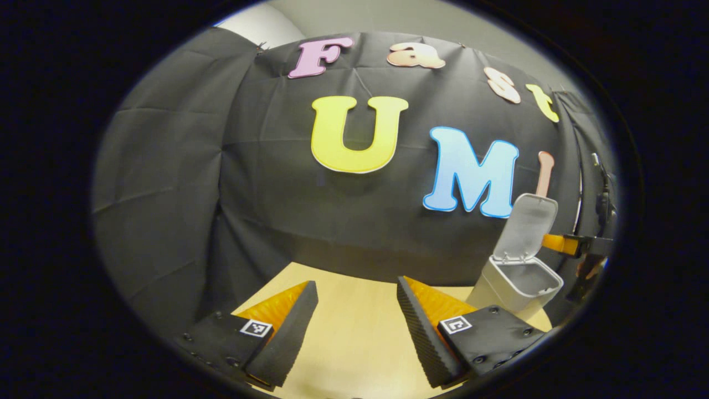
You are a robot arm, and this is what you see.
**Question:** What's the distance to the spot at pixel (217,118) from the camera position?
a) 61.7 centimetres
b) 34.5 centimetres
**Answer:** a) 61.7 centimetres

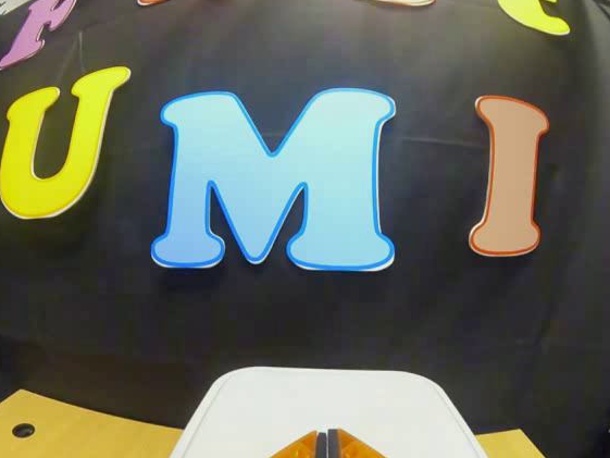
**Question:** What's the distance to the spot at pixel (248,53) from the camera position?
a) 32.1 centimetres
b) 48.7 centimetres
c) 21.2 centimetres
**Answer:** b) 48.7 centimetres

